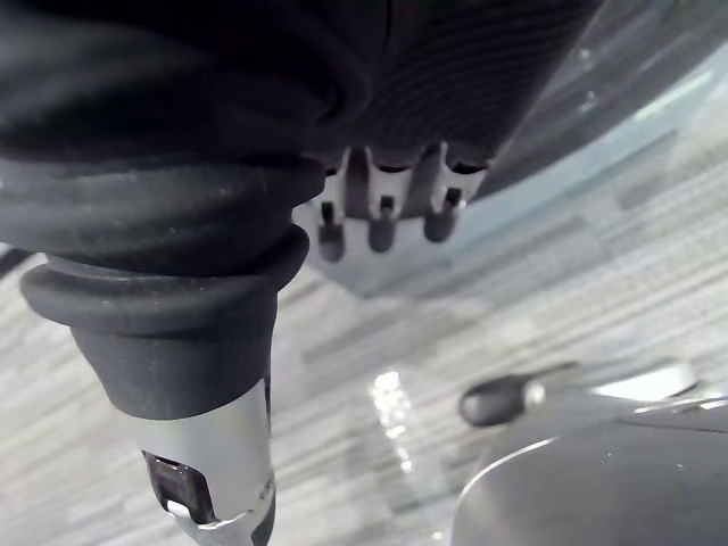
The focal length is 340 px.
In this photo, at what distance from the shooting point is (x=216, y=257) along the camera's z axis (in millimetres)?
54

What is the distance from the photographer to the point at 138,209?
0.045 metres

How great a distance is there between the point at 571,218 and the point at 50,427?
4.150ft

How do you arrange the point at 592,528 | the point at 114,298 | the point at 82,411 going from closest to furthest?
the point at 114,298 → the point at 592,528 → the point at 82,411

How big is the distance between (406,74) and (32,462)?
129.1 cm

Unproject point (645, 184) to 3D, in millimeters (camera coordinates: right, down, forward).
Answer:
(432, -152, 512)

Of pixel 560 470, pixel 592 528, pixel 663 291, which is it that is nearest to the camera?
pixel 592 528

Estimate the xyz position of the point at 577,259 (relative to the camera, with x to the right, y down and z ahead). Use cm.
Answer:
(33.9, -4.1, 52.7)

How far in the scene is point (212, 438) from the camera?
0.236ft

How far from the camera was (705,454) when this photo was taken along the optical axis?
159 mm

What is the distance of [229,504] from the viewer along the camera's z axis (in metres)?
0.082

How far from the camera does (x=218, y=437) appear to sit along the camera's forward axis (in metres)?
0.073

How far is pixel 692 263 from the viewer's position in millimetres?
479

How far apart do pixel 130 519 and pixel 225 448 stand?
94.3cm

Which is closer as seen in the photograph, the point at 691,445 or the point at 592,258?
the point at 691,445

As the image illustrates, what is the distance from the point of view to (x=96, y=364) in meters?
0.063

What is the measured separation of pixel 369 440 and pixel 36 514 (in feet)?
3.040

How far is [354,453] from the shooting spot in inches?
23.64

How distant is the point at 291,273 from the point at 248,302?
1.1 cm

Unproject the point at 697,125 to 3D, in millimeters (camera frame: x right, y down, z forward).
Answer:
(505, -237, 498)

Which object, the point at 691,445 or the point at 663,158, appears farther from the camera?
the point at 663,158

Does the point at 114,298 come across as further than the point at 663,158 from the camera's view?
No
